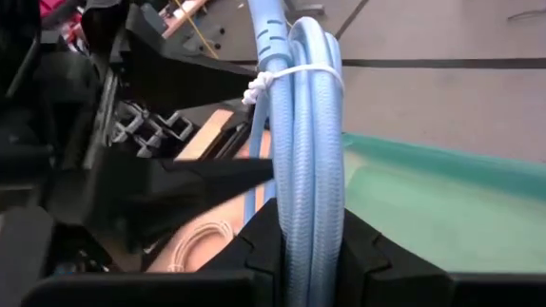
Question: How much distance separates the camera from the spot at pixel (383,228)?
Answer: 1.3 feet.

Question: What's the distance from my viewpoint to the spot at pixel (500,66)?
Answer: 4.9 feet.

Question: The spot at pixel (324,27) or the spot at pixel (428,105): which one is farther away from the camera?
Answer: The spot at pixel (324,27).

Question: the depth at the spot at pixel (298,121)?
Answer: 0.3 feet.

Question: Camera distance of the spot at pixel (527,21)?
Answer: 5.2 feet.

